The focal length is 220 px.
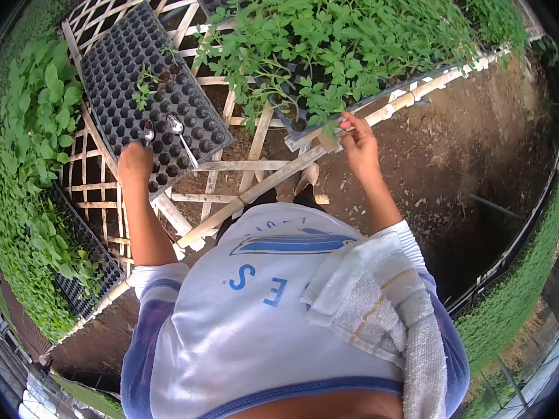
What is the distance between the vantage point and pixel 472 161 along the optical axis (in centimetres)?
146.6

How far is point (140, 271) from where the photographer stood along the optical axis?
32.2cm

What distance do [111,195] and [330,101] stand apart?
2.368 ft

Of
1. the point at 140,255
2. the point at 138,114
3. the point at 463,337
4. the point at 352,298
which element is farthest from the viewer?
the point at 463,337

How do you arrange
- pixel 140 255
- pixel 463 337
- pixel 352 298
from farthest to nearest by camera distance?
pixel 463 337 > pixel 140 255 > pixel 352 298

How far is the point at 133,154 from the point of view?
340 millimetres

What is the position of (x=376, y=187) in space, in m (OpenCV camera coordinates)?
(0.182, -0.040, 0.375)

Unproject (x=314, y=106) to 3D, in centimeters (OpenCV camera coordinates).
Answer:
(6.3, -18.6, 35.3)

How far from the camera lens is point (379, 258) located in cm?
18.9

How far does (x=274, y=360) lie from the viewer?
0.451 ft

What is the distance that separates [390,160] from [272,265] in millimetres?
1557

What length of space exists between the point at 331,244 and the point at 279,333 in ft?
0.341

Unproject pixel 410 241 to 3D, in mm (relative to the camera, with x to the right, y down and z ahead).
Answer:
(259, 64, 364)

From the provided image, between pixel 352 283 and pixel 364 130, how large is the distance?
30.7 cm

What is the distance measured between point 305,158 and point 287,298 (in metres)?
0.409

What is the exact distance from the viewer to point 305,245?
0.708 ft

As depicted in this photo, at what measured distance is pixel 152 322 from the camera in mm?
215

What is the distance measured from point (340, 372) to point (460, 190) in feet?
7.657

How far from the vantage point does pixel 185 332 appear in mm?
151

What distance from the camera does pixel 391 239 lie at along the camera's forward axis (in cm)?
19.4

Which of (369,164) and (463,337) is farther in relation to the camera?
(463,337)

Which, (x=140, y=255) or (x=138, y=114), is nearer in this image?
(x=140, y=255)

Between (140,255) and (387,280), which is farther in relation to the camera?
(140,255)
